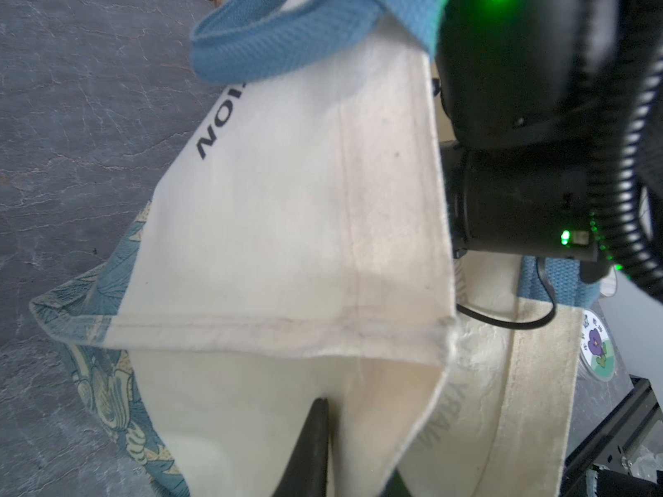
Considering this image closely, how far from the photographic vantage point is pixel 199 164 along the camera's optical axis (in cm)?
10.6

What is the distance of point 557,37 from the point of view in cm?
7.1

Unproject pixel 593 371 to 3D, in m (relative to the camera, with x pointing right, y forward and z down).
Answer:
(0.448, 0.460, 0.196)

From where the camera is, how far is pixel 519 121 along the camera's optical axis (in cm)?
8.5

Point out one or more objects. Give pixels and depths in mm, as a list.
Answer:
- cream canvas bag [288, 214]: 87 mm

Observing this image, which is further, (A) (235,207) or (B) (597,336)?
(B) (597,336)

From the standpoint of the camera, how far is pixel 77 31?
269mm

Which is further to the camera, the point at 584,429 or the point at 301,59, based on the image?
the point at 584,429

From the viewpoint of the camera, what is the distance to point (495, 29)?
0.244ft

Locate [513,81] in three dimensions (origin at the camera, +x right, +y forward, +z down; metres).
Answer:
(0.053, 0.080, -0.045)

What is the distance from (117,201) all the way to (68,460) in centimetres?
17.8

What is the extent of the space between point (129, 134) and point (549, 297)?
0.369 meters

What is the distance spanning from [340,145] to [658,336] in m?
0.781

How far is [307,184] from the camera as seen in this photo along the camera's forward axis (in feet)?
0.272

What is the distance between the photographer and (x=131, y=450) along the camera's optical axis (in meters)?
0.189

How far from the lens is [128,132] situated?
0.859 feet

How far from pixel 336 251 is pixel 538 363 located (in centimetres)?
21.8

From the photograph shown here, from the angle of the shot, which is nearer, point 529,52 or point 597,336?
point 529,52
